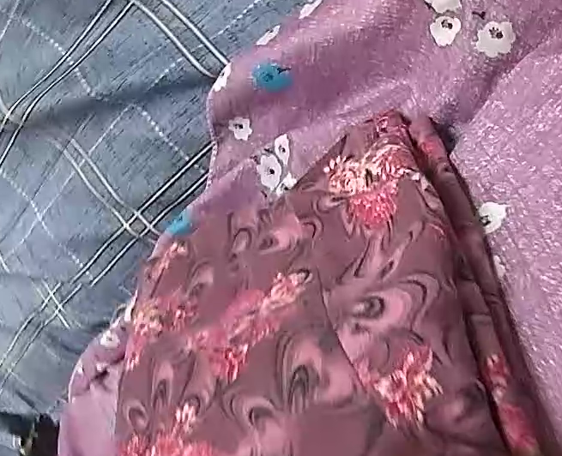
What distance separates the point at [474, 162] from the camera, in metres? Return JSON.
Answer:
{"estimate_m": 0.228}
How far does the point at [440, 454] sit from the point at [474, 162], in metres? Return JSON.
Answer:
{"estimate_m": 0.137}
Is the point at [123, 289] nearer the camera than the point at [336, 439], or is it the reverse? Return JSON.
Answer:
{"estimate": "point at [336, 439]"}
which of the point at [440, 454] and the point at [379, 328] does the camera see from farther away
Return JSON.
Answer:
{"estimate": "point at [379, 328]"}
